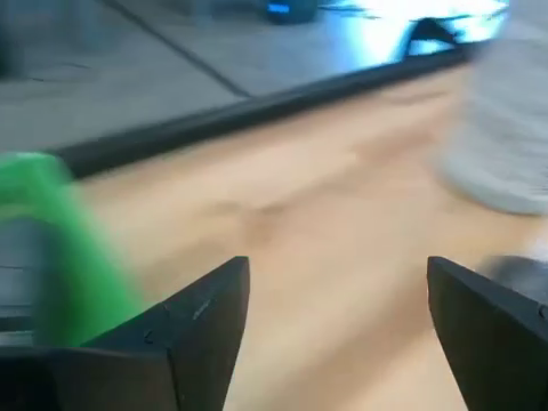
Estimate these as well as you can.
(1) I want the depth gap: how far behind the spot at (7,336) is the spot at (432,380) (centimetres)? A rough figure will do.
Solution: 3
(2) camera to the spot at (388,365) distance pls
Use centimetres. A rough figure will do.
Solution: 18
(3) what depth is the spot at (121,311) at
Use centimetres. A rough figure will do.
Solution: 17
